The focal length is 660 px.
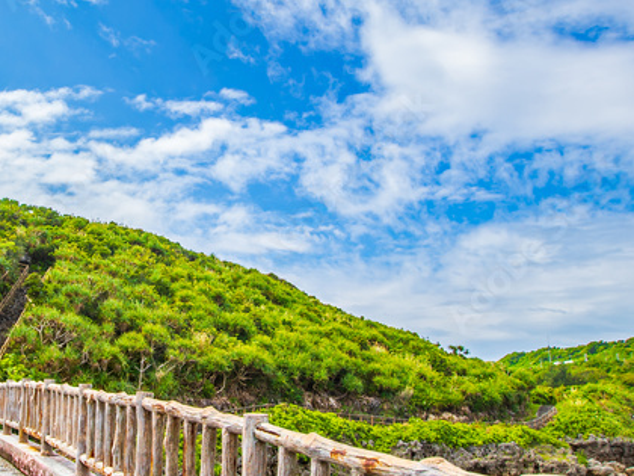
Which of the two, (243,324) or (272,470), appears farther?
(243,324)

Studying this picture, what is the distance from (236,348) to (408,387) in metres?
9.95

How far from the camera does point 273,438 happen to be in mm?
3760

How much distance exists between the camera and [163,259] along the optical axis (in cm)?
4709

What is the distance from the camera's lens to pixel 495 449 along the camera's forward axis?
28988mm

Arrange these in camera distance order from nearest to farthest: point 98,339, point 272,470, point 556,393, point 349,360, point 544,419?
1. point 272,470
2. point 98,339
3. point 349,360
4. point 544,419
5. point 556,393

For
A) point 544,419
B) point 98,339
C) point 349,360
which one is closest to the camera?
point 98,339

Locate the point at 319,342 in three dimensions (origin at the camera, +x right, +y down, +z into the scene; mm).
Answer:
(-165, 5522, 35911)

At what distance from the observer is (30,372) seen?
23.4 metres

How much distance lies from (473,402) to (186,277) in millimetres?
17819

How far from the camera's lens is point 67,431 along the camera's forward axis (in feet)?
25.9

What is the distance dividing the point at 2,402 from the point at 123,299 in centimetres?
1964

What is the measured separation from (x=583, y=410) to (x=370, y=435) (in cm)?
2266

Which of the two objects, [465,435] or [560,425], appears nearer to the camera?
[465,435]

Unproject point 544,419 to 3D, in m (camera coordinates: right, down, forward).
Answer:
(12.19, 10.22, 41.22)

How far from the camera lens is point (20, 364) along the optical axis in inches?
930

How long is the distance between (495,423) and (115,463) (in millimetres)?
32061

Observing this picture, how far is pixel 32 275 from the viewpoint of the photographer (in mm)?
37300

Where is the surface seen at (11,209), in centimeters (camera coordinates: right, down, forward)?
(-2812, -254, 5679)

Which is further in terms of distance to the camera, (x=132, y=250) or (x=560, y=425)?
(x=132, y=250)

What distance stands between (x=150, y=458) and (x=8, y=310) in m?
31.1

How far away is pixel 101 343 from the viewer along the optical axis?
25854mm

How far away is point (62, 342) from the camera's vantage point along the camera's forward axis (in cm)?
2595
